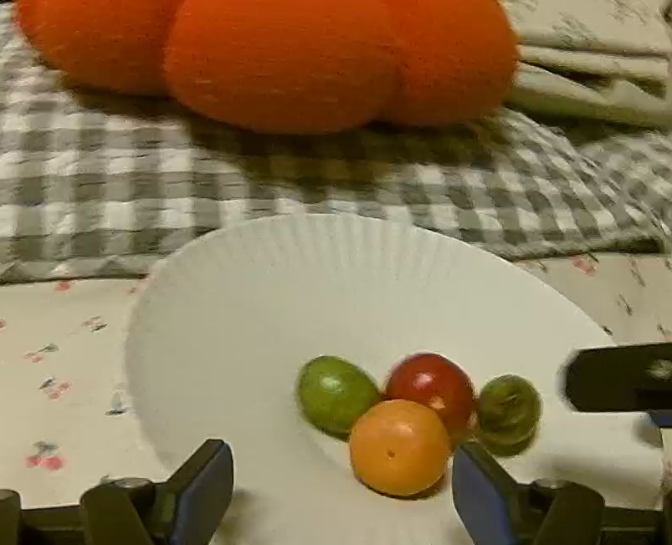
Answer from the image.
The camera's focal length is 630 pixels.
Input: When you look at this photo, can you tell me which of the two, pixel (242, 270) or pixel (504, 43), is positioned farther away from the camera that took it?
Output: pixel (504, 43)
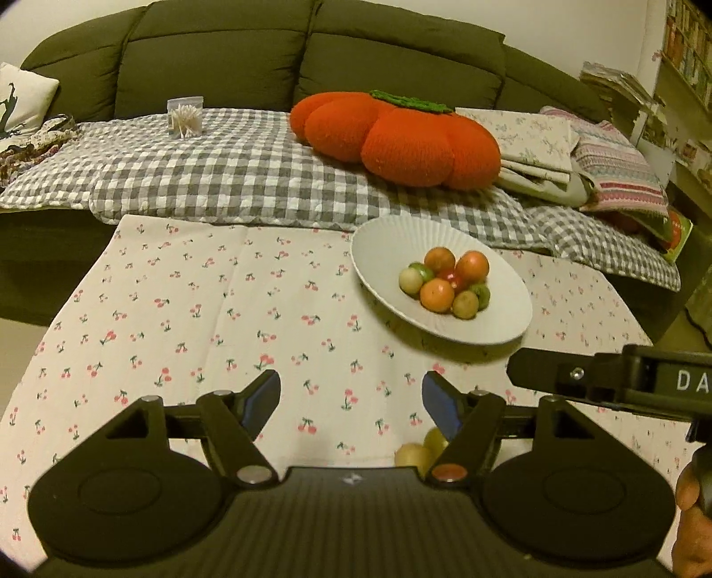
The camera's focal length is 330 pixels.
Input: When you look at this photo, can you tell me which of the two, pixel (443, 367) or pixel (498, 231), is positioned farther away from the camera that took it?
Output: pixel (498, 231)
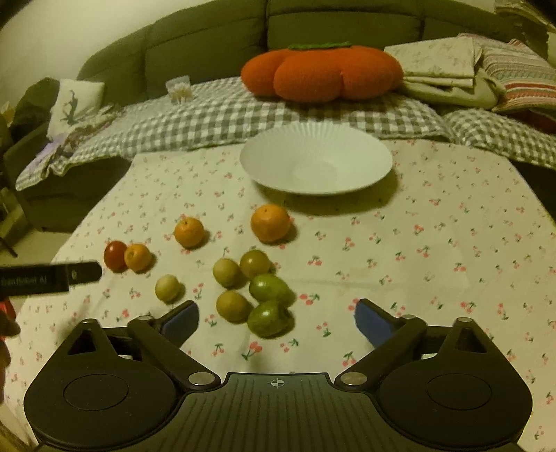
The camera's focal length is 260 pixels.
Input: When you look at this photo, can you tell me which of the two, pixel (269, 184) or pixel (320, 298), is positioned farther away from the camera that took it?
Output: pixel (269, 184)
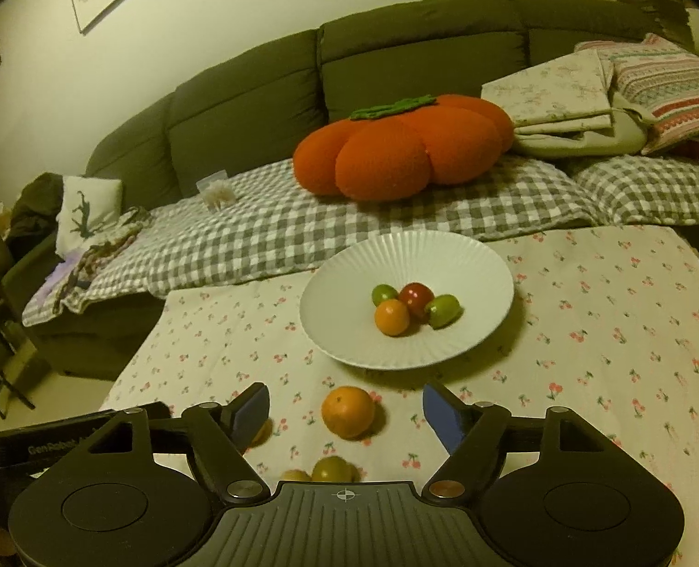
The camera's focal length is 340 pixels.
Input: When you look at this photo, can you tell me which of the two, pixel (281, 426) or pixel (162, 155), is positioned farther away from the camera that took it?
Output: pixel (162, 155)
